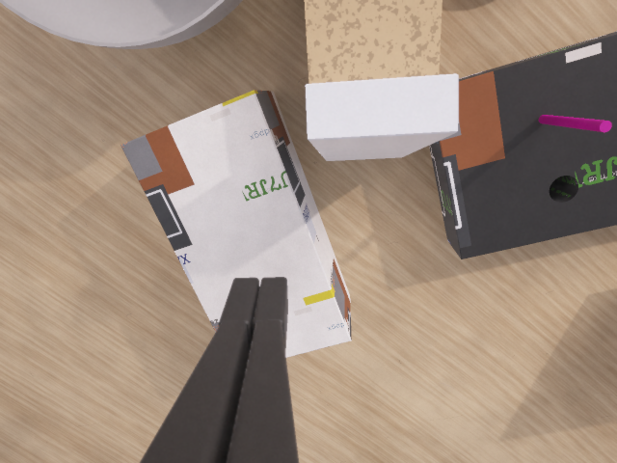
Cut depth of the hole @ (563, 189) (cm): 2.3
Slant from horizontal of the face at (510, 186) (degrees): 0
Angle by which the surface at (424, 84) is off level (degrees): 12
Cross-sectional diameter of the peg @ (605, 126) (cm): 0.5
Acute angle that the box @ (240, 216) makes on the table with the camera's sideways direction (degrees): 70
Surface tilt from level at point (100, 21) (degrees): 58
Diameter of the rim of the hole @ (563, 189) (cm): 1.5
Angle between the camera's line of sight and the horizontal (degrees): 70
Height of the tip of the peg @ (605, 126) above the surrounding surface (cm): 5.1
